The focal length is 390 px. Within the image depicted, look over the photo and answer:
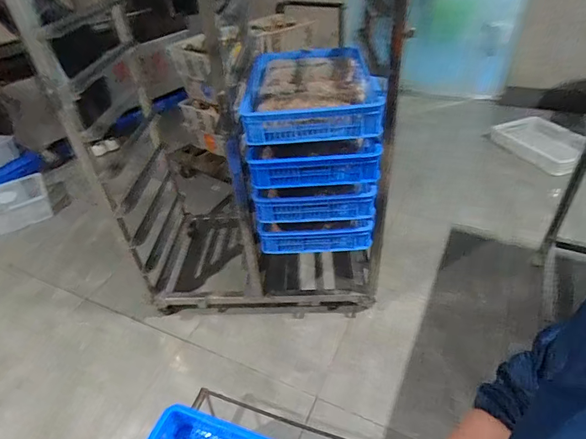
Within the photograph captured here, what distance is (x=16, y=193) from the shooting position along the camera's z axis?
88.49 inches

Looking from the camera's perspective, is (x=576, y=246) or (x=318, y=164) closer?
(x=318, y=164)

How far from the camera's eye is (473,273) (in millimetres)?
1726

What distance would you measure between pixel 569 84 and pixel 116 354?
2.766m

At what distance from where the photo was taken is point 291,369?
4.792 ft

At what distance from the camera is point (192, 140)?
7.899 feet

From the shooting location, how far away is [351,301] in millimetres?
1564

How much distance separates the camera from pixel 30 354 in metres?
1.520

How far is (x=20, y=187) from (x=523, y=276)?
2699mm

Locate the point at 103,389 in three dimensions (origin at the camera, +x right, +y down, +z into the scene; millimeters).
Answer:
(-698, 627, 1422)

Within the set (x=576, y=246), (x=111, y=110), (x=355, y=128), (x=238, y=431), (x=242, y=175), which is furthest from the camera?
(x=111, y=110)

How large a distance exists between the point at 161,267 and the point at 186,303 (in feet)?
0.602

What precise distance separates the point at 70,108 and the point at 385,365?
1.370 m

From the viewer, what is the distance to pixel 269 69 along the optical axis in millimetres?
1332

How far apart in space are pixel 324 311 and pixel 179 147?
142.8 cm

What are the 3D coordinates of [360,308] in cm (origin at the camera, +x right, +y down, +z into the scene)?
(27.7, 36.8, 159.5)

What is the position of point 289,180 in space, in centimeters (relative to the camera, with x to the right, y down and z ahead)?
(-0.9, -11.9, 117.9)

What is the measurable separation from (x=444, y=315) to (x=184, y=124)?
68.49 inches

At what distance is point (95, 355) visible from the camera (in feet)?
4.986

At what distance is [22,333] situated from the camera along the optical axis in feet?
5.200

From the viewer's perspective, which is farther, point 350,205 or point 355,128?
point 350,205

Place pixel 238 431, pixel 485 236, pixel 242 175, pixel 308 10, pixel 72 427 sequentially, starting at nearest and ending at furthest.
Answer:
pixel 238 431, pixel 242 175, pixel 72 427, pixel 485 236, pixel 308 10

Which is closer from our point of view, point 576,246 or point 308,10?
point 576,246
